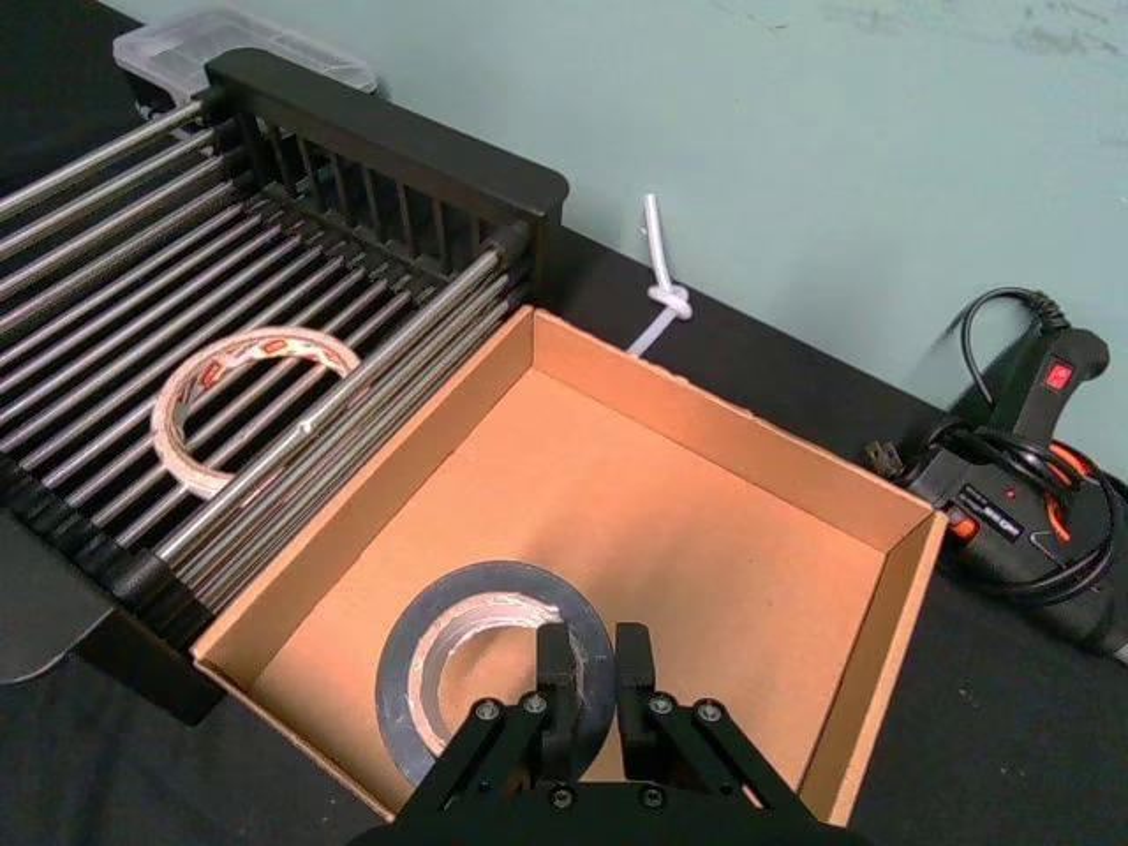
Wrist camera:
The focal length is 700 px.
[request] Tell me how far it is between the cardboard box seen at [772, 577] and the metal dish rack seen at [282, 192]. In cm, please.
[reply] Roughly 33.9 cm
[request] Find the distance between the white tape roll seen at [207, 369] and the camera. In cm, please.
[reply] Roughly 31.9 cm
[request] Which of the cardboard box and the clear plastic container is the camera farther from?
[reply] The clear plastic container
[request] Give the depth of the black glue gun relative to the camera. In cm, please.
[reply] Roughly 27.2 cm
